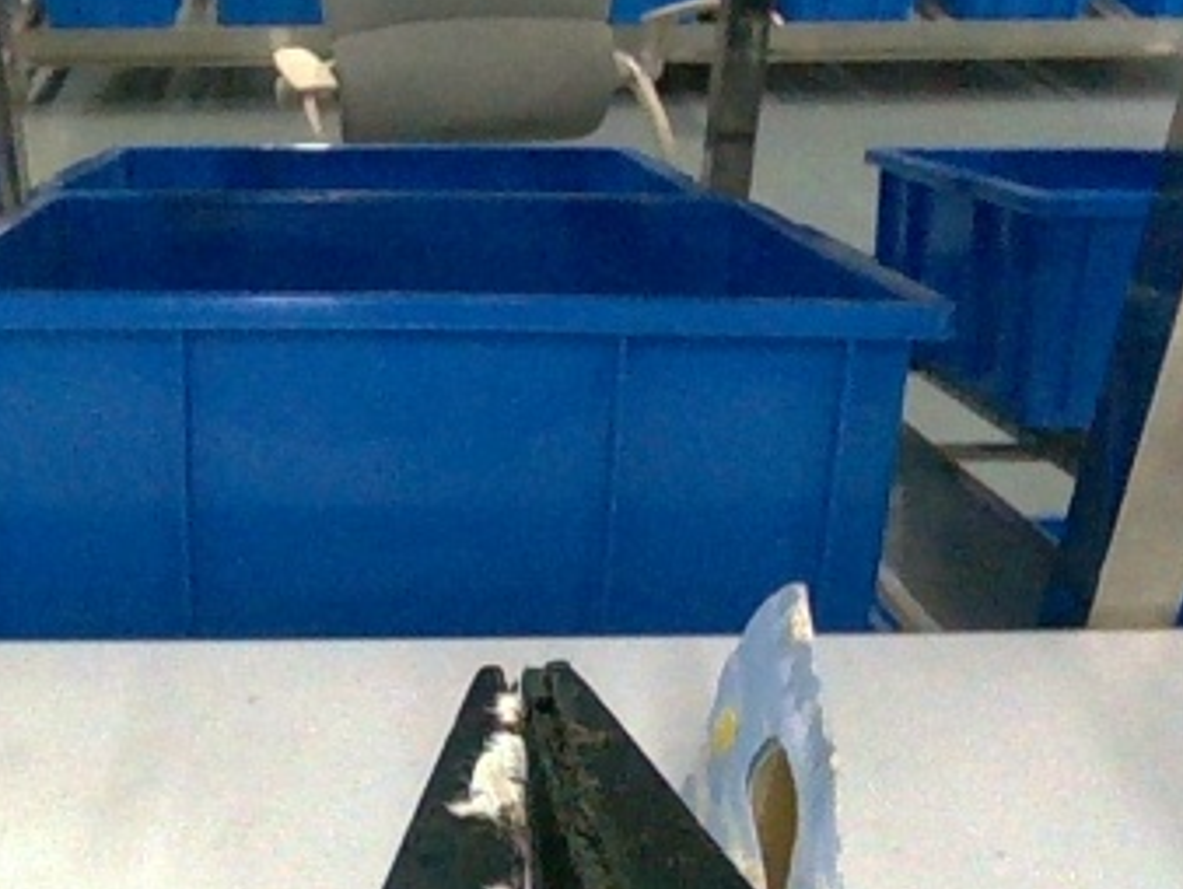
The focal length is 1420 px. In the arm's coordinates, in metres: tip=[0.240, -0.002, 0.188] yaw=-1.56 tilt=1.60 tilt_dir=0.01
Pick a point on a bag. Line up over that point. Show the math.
Bag: pixel (768, 761)
Where the gripper would land: below the picture
Gap right in the picture ≈ 0.076 m
Gap up in the picture ≈ 0.164 m
Picture right, in the arm's axes = (cos(yaw), sin(yaw)) = (cos(-1.56), sin(-1.56)) = (0.011, -1.000)
Picture up, in the arm's axes = (-sin(yaw), cos(yaw)) = (1.000, 0.011)
Move = gap right × picture right + gap up × picture up = 0.076 × (0.011, -1.000) + 0.164 × (1.000, 0.011) = (0.165, -0.074) m
New position = tip + move = (0.240, -0.002) + (0.165, -0.074) = (0.405, -0.076) m
Length of the move = √(0.165² + (-0.074)²) = 0.181 m
Already lined up (within 0.02 m)? 0.181 ≥ 0.02, so no
